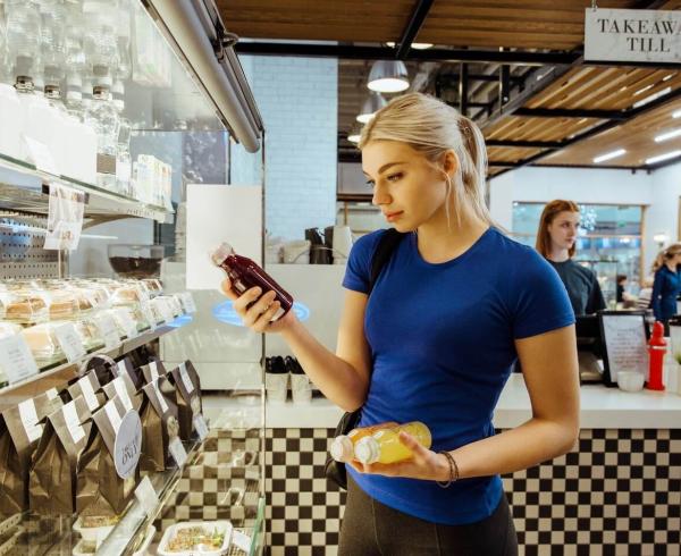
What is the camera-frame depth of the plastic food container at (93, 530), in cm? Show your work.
Opposite edges: (74, 524), (116, 523)
Actual size across the line of sight ≈ 8.1 cm
Size in the image = sqrt((116 - 74)^2 + (524 - 523)^2) = 42 px
Focal length ≈ 580 px
Distance = focal length * actual size / size in the image = 580 * 8.1 / 42 = 111.9 cm
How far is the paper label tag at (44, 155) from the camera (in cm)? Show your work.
Opposite edges: (24, 135), (58, 174)
Actual size across the line of sight ≈ 8.4 cm
Size in the image = sqrt((58 - 24)^2 + (174 - 135)^2) = 52 px
Distance = focal length * actual size / size in the image = 580 * 8.4 / 52 = 93.7 cm
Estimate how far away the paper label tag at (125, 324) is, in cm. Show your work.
Opposite edges: (118, 307), (135, 336)
Actual size across the line of sight ≈ 7.9 cm
Size in the image = sqrt((135 - 118)^2 + (336 - 307)^2) = 34 px
Distance = focal length * actual size / size in the image = 580 * 7.9 / 34 = 134.8 cm
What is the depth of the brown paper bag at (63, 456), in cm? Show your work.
Opposite edges: (70, 399), (47, 515)
Actual size across the line of sight ≈ 21.3 cm
Size in the image = sqrt((70 - 47)^2 + (515 - 399)^2) = 118 px
Distance = focal length * actual size / size in the image = 580 * 21.3 / 118 = 104.7 cm
